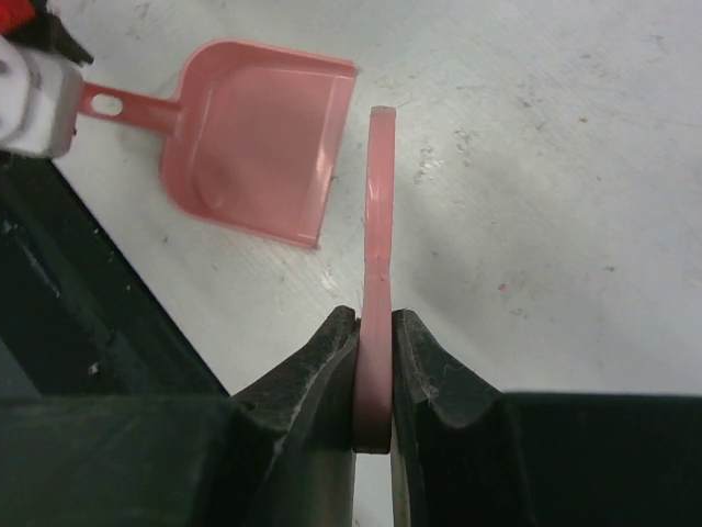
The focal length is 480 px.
Prompt: So is the pink brush at pixel (378, 198) further from the camera than 8 cm, would you say? Write 1 for yes and 0 for no.
Response: 1

Prompt: Tell me if the spot at pixel (650, 156) is beyond 64 cm from the camera. Write 1 for yes and 0 for no.
Response: 0

Prompt: Let me know the depth of the spot at pixel (484, 137).
Response: 34.0 cm.

Prompt: I want to know how far the spot at pixel (205, 172) is from the camera.
Response: 39.2 cm.

